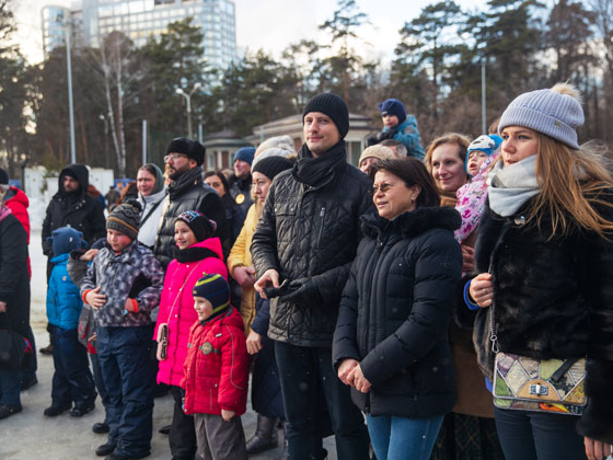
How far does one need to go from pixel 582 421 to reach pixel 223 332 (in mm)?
2283

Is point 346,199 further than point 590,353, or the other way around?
point 346,199

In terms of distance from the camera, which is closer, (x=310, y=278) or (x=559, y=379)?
(x=559, y=379)

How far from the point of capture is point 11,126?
40.3 meters

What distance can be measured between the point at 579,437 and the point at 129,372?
311 centimetres

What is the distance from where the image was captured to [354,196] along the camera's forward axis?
305cm

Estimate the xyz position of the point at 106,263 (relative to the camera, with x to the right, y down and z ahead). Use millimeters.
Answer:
(-1514, 253, 4276)

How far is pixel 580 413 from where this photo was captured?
1.93 metres

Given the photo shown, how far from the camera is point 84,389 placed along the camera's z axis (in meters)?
4.94

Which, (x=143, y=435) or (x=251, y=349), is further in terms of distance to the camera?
(x=143, y=435)

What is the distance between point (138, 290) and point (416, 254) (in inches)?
98.1

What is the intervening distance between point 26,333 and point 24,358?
10.5 inches

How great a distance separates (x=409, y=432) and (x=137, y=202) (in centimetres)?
344

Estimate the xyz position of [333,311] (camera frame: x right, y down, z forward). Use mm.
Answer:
(142, 432, 2988)

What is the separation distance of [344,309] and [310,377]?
0.60m

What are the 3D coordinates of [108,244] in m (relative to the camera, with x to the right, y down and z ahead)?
(-1.54, 0.11, 4.39)

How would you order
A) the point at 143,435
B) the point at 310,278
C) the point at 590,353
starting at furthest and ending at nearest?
the point at 143,435
the point at 310,278
the point at 590,353

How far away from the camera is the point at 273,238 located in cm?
334

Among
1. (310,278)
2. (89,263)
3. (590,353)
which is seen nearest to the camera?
(590,353)

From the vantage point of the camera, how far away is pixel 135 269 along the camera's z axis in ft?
13.8

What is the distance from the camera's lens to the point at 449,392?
2.49 m

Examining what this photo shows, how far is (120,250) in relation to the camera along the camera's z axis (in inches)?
170

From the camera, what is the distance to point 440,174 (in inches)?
139
